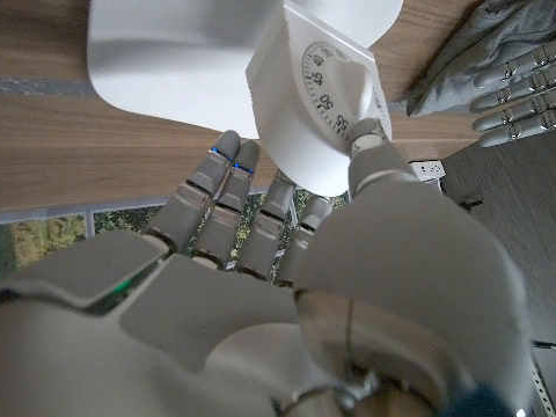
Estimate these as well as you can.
In terms of distance to the camera, which is greater: the point at (36, 115) or the point at (469, 200)?
Options: the point at (469, 200) | the point at (36, 115)
the point at (469, 200)

The point at (426, 39) is how far from the camera?
Options: 34in | 7in | 20in | 12in
12in

is the camera less than 18in away from the point at (191, 55)
Options: Yes | No
Yes

distance camera the point at (11, 134)
Options: 10in | 5in
10in

